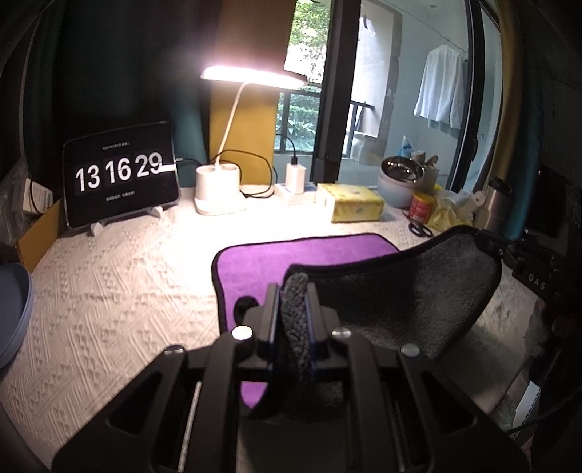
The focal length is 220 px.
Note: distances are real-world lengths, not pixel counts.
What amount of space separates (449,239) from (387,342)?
0.509 feet

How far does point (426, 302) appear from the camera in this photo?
0.15 m

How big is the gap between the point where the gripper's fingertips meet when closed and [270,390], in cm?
5.9

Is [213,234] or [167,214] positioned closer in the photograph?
[213,234]

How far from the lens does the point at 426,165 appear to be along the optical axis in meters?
0.55

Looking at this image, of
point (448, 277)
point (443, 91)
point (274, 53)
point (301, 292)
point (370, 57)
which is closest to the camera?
point (301, 292)

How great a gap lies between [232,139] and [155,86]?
0.700 feet

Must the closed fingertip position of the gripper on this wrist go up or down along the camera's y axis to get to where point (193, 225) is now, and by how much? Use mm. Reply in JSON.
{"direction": "up", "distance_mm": 51}

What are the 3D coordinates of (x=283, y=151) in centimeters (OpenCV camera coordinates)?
(-5.7, -84.0, 213.1)

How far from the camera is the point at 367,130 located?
2.23 m

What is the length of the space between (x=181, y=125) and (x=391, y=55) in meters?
2.46

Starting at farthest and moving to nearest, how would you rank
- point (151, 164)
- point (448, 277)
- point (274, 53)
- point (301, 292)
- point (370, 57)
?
point (370, 57) > point (151, 164) > point (274, 53) > point (448, 277) > point (301, 292)

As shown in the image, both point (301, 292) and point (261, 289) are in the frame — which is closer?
point (301, 292)

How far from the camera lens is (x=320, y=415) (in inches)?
3.63

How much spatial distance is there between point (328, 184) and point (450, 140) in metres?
2.03

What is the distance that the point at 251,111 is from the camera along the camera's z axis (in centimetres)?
39.0

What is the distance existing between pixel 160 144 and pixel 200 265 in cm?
28.3

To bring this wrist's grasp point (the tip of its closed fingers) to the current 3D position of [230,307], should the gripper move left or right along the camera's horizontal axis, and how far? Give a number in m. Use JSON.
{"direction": "left", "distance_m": 0.063}

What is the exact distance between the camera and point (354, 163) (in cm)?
226.8

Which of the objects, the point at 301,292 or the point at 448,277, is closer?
the point at 301,292

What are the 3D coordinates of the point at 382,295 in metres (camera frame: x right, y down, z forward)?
(0.072, 0.047, 0.157)

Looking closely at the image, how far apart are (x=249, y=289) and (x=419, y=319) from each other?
0.605ft

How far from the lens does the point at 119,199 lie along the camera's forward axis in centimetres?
32.9

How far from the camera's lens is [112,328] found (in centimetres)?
16.7

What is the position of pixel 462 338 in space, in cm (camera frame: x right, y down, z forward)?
(15.0, 8.9, 13.2)

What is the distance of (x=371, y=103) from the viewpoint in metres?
2.07

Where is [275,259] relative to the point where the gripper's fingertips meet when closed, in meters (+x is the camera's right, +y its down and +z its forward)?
(-0.019, 0.000, 0.178)
